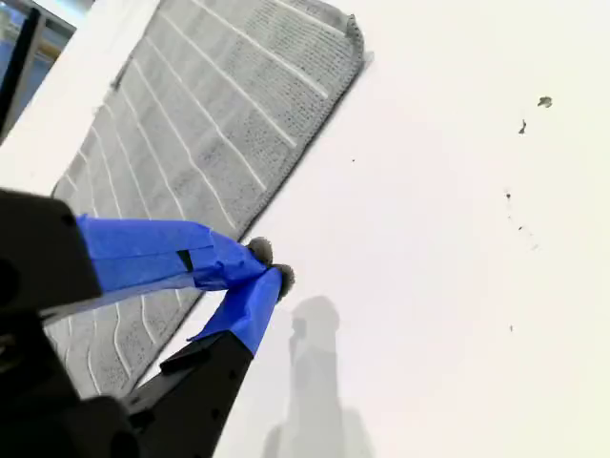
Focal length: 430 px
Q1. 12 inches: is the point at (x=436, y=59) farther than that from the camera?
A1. Nope.

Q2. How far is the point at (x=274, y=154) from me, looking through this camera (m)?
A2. Around 0.204 metres.

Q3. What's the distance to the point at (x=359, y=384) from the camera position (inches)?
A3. Around 5.3 inches.

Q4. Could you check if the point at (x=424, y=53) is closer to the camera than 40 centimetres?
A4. Yep.

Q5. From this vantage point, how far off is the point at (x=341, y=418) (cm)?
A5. Around 13.6 centimetres.

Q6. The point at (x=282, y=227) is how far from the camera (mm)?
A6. Around 185 millimetres.

